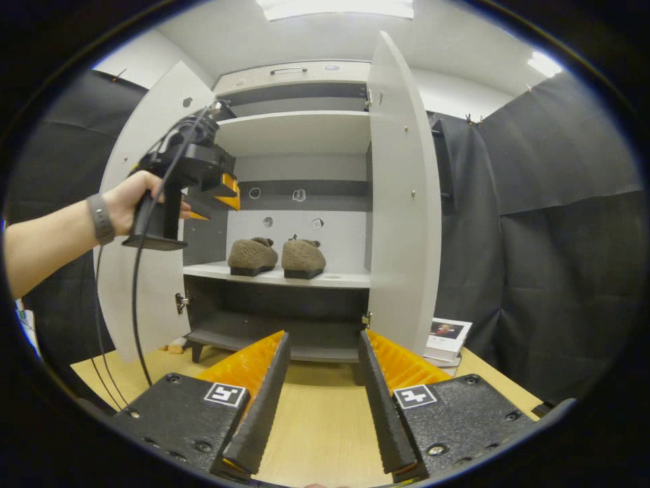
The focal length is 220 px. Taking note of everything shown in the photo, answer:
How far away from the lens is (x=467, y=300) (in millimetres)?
911

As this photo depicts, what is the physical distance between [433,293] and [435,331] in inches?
21.44

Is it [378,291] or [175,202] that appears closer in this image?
[175,202]

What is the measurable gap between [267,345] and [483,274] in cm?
115.2

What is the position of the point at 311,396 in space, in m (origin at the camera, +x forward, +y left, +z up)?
(0.379, 0.030, -0.395)

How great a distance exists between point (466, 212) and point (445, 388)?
1098 millimetres

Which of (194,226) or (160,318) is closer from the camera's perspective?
(160,318)

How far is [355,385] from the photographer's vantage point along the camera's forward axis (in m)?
0.430

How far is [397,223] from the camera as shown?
274mm

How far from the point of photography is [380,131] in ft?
1.162

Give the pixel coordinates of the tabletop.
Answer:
(310, 434)

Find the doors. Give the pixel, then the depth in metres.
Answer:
(401, 203), 0.256 metres

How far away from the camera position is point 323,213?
2.334 ft

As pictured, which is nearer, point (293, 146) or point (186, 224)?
point (186, 224)

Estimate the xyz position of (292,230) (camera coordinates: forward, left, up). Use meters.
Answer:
(0.720, 0.110, 0.050)

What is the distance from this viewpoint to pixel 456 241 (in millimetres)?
918

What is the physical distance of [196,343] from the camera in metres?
0.440

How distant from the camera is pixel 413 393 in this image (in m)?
0.060

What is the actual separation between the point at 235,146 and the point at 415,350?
75.8cm
